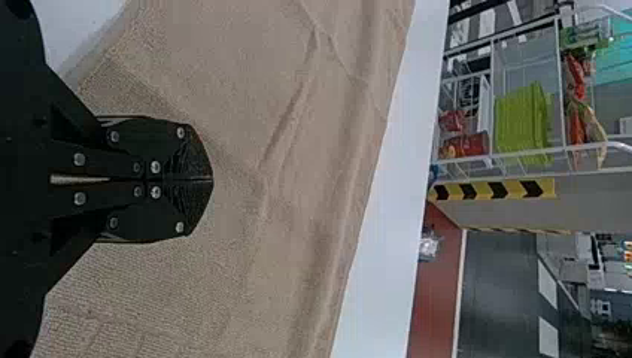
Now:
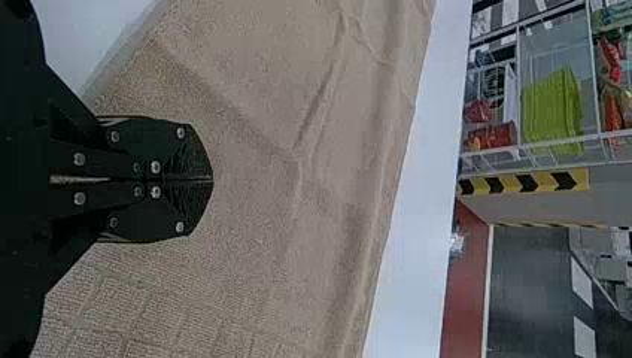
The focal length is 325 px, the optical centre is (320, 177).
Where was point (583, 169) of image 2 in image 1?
[549, 178]
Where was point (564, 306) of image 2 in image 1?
[530, 307]
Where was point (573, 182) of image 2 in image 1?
[539, 190]
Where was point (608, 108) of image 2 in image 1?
[573, 123]
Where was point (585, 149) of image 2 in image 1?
[551, 160]
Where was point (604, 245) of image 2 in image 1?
[568, 248]
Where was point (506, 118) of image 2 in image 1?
[479, 128]
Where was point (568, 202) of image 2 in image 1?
[536, 208]
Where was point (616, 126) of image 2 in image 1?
[579, 140]
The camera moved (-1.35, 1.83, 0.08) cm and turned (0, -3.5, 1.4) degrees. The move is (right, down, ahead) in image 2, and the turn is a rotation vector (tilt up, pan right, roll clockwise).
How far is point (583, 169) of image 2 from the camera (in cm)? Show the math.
Match in image 1: (549, 178)
Lens distortion: small
Without the rotation = (549, 178) rotated by (0, 3.5, -1.4) degrees = (580, 172)
Parallax in x = 580 - 583 = -3 px, too small to triangulate
Depth ~ 178.2 cm
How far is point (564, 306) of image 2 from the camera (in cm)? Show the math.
Match in image 1: (530, 307)
Lens distortion: small
Without the rotation = (530, 307) rotated by (0, 3.5, -1.4) degrees = (563, 307)
Parallax in x = 563 - 564 = -1 px, too small to triangulate
Depth ~ 462.2 cm
